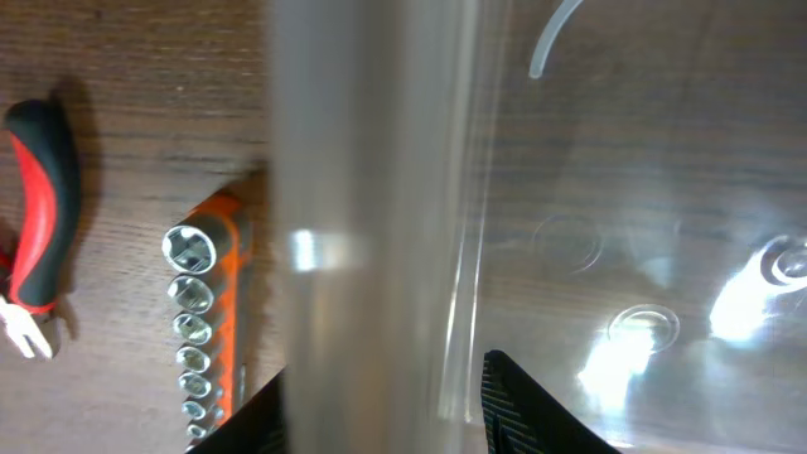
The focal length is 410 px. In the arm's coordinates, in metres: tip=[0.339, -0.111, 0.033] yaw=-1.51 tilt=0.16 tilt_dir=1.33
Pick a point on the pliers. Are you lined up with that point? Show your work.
Pliers: pixel (38, 126)
Going straight down, the gripper lands at: (422, 275)
Offset right in the image ≈ -0.114 m
Offset up in the image ≈ 0.048 m
Image right, in the arm's axes = (cos(yaw), sin(yaw)) = (cos(-1.51), sin(-1.51)) = (0.061, -0.998)
Image up, in the arm's axes = (-sin(yaw), cos(yaw)) = (0.998, 0.061)
Move = offset right × image right + offset up × image up = -0.114 × (0.061, -0.998) + 0.048 × (0.998, 0.061) = (0.041, 0.117) m
New position = tip + move = (0.339, -0.111) + (0.041, 0.117) = (0.380, 0.006) m
Length of the move = √(0.041² + 0.117²) = 0.124 m
Lined up (within 0.02 m)? 0.124 ≥ 0.02, so no
